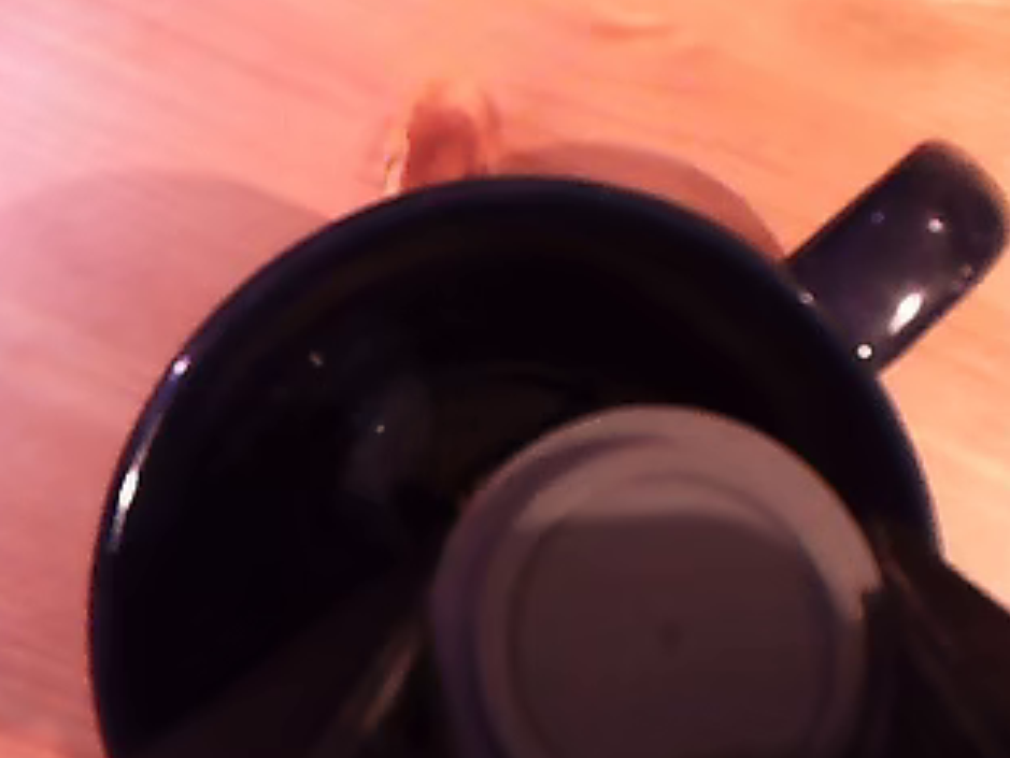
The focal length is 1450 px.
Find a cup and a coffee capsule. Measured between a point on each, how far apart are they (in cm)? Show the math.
Cup: pixel (208, 391), depth ≈ 14.2 cm
Coffee capsule: pixel (656, 669), depth ≈ 10.3 cm
Difference in the image plane ≈ 4.5 cm
Depth difference = 14.2 - 10.3 = 3.9 cm
Straight-line distance = sqrt(difference in the image plane^2 + depth difference^2) = sqrt(4.5^2 + 3.9^2) = 6.0 cm
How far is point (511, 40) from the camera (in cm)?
24.5
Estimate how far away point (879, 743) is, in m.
0.11
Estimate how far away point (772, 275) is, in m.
0.15
